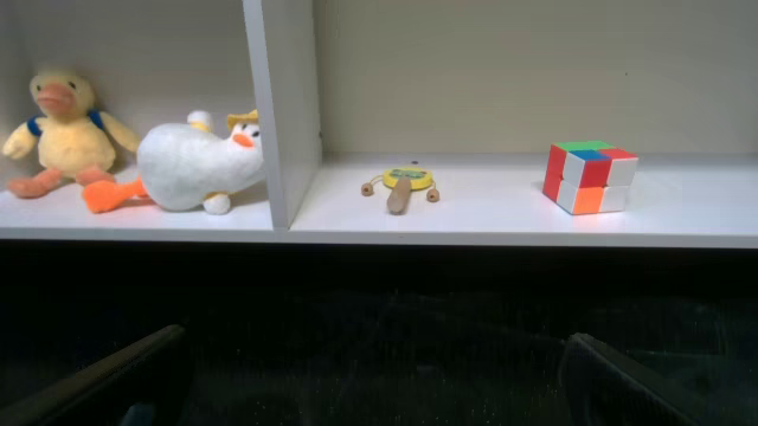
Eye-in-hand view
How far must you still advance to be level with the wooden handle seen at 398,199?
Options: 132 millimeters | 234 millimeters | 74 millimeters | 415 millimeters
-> 234 millimeters
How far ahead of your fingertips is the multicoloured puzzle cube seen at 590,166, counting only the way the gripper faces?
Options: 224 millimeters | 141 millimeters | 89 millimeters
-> 224 millimeters
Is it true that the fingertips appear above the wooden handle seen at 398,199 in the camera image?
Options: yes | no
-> no
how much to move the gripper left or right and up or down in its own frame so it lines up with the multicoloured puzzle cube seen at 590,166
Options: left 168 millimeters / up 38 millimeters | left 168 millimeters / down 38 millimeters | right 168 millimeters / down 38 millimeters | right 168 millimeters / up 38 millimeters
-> right 168 millimeters / down 38 millimeters
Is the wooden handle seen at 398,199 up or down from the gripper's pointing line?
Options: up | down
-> down
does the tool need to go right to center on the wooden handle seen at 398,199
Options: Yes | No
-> Yes
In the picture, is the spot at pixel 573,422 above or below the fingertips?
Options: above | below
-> below
